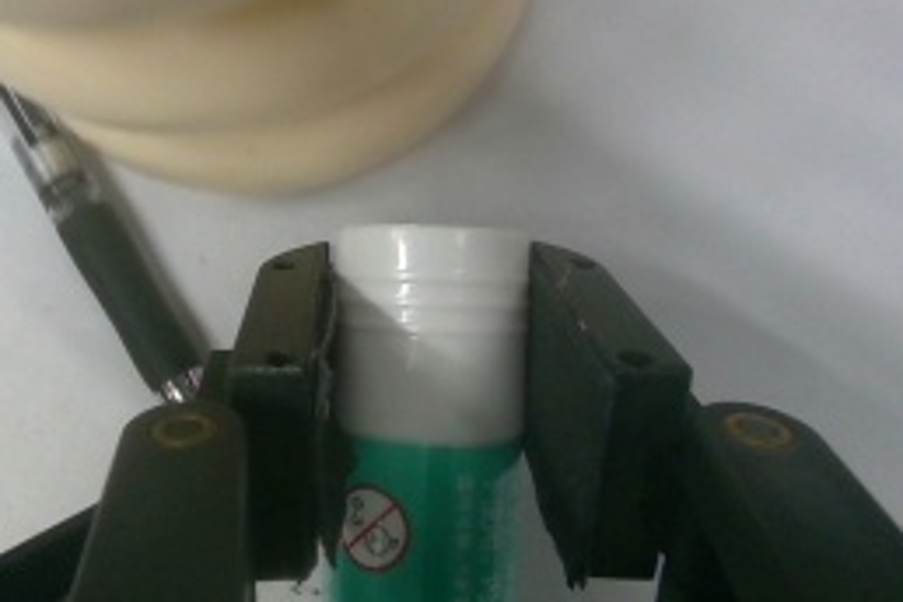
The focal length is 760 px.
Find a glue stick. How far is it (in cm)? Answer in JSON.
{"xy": [428, 281], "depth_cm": 9.0}
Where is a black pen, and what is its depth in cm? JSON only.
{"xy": [78, 204], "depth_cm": 14.8}
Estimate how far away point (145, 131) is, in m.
0.113
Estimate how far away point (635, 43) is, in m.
0.148
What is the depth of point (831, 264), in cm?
13.6
